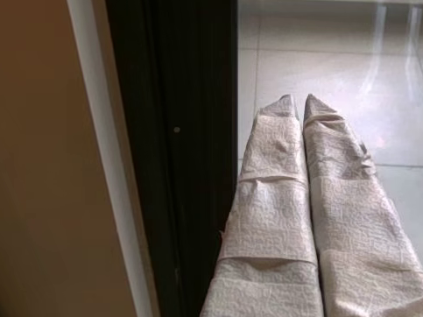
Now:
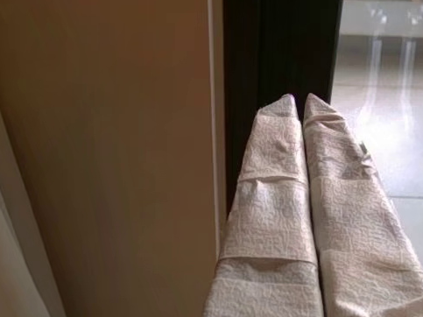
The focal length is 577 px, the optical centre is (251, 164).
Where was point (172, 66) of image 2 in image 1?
[34, 22]
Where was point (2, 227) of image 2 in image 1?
out of view
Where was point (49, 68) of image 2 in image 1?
out of view
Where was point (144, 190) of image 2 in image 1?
[30, 152]
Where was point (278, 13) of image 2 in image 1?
out of view
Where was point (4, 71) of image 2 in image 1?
out of view
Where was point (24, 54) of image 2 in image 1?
out of view
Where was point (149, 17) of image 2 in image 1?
out of view
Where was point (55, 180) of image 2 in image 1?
out of view
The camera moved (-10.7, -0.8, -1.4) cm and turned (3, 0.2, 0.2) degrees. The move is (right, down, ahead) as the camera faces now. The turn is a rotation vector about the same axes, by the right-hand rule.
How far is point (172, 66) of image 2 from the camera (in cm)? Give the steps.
In image 1: (34, 22)
Lens distortion: small
Corrected for the turn = (34, 22) rotated by (-3, -0.2, -0.2) degrees = (34, 54)
Parallax in x = 34 - 172 = -138 px
Pixels from centre = 34 - 251 = -217 px
Depth = (focal length × move right - pixels from centre × move ahead) / parallax = (577 × (-10.7) - (-217) × (-1.4)) / (-138) = (-6173.9 - 303.8) / (-138) = -6477.7 / (-138) = 46.9 cm
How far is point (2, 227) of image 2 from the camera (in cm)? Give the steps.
In image 1: out of view, so can't triangulate
Estimated depth ≈ 46.6 cm
